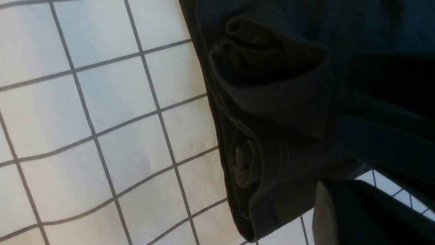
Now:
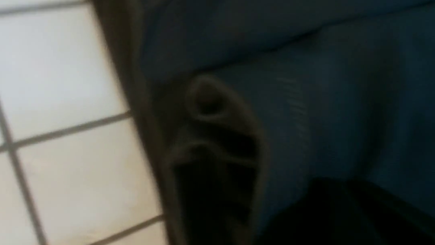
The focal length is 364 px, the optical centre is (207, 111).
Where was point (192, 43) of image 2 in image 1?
[216, 6]
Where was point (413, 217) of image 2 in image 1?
on the gripper
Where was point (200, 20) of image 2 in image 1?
out of view
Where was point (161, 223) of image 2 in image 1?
[208, 95]
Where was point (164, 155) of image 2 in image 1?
[207, 59]
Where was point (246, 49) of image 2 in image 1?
[241, 8]
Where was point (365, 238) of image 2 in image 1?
on the gripper
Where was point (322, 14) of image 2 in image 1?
out of view
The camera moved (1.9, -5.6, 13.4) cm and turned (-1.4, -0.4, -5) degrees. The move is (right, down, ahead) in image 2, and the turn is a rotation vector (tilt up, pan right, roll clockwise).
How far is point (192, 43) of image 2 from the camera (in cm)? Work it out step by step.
Match in image 1: (216, 6)
Lens distortion: small
With the camera's turn undone = (216, 6) rotated by (1.4, 0.4, 5) degrees = (228, -2)
Shift in y = -2 − 43 = -45 px
Pixels from centre = -2 − 111 = -113 px
Depth = (focal length × move down − pixels from centre × move ahead) ÷ shift = (364 × (-5.6) − (-113) × 13.4) ÷ (-45) = (-2038.4 − (-1514.2)) ÷ (-45) = -524.2 ÷ (-45) = 11.6 cm
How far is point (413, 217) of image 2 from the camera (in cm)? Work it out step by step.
Match in image 1: it moves with the camera, so can't triangulate
Depth ≈ 9.4 cm
